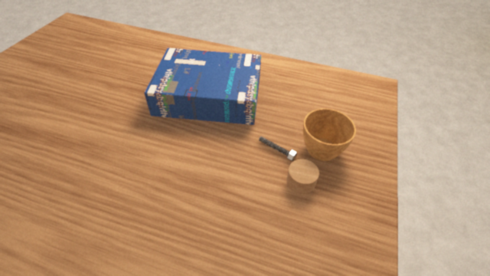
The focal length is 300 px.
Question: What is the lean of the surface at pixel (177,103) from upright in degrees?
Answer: 0°.

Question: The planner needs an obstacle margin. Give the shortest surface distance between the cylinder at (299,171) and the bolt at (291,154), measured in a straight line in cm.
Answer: 1.2 centimetres.

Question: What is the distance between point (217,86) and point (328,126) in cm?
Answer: 16.8 centimetres.

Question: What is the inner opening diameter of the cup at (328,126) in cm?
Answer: 6.2 centimetres.

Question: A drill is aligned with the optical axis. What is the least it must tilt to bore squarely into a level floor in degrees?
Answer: 42°.

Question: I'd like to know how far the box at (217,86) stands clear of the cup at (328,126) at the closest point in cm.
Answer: 7.1 centimetres.

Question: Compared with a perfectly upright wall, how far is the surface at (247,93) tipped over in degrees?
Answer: 90°.

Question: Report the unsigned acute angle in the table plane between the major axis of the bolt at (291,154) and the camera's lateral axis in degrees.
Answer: 36°.

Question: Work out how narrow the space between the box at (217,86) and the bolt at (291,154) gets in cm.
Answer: 3.0 centimetres.

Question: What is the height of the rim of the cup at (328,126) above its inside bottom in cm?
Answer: 4.5 centimetres.

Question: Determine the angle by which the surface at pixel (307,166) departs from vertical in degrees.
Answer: 90°.

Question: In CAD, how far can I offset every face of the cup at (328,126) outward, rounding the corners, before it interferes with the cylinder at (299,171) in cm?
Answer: 1.6 centimetres.

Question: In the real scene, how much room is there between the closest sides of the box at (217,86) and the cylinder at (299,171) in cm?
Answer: 9.6 centimetres.

